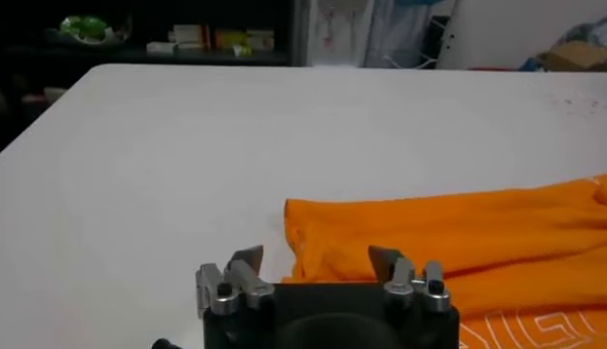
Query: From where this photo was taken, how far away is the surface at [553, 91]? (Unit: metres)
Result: about 0.621 metres
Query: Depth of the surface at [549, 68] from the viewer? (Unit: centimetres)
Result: about 193.6 centimetres
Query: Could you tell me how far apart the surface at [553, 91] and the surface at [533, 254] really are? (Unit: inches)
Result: about 19.6 inches
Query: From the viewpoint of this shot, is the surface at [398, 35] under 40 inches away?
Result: no
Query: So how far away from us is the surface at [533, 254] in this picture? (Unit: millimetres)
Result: about 281 millimetres
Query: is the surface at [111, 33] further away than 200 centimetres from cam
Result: no
